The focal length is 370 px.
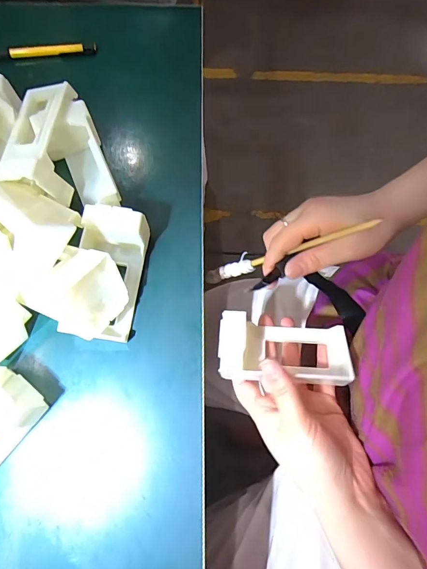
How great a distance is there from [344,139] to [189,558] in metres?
1.446

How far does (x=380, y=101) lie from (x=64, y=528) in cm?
161.1

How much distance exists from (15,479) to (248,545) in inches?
11.30

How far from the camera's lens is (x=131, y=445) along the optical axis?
1.025 ft

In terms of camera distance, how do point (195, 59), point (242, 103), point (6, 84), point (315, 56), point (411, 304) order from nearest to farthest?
point (411, 304) → point (6, 84) → point (195, 59) → point (242, 103) → point (315, 56)

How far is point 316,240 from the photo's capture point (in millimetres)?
321

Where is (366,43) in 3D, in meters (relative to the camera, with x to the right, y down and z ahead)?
(0.719, -1.141, 1.687)

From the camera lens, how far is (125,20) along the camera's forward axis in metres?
0.390

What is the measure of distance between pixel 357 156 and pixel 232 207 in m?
0.580

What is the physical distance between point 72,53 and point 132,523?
467 millimetres

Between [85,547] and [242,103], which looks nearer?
[85,547]

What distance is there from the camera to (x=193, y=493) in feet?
1.009

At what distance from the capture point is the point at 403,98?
1.394 metres

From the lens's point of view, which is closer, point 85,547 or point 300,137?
point 85,547

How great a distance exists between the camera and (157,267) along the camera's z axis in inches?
13.59

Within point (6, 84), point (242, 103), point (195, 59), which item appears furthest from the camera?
point (242, 103)

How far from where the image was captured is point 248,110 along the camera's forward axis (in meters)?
1.328

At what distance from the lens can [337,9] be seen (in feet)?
5.301

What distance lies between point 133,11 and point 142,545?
51.9cm

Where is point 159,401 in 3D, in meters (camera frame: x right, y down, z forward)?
(-0.047, 0.100, 0.324)

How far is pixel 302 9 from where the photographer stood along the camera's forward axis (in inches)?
62.87

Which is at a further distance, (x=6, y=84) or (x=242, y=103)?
(x=242, y=103)

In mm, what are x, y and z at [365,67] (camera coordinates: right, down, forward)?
(755, -1081, 1783)
